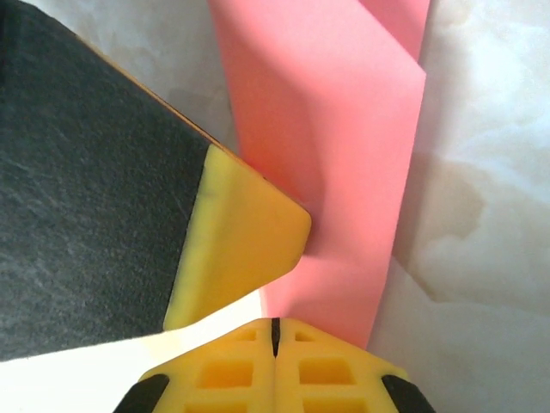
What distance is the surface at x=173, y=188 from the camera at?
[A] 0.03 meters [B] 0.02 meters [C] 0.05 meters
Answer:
[C] 0.05 meters
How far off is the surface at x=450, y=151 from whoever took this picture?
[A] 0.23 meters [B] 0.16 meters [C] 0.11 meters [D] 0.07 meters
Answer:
[D] 0.07 meters
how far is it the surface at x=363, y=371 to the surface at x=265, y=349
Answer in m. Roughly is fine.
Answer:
0.02 meters
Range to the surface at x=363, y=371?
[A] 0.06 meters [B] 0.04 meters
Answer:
[A] 0.06 meters
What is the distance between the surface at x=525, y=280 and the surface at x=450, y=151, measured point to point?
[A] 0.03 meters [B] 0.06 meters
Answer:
[A] 0.03 meters
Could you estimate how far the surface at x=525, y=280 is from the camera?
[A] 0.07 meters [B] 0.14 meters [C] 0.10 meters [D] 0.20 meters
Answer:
[A] 0.07 meters
